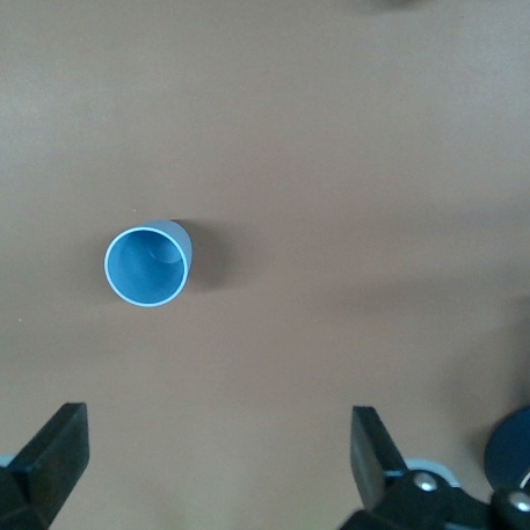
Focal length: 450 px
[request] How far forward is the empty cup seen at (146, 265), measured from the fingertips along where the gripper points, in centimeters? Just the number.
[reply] 35.1
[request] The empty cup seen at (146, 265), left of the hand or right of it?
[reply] left
